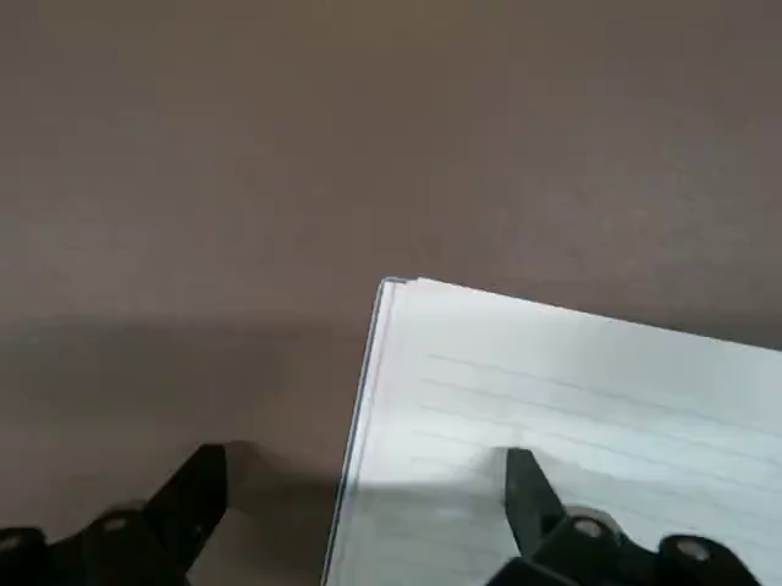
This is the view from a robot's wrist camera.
the notebook at <650, 426> observed depth ... 14.0 cm
the notebook at <650, 426> lateral side ... Right
EE-frame vertical error the notebook at <650, 426> ... Up 1.5 cm
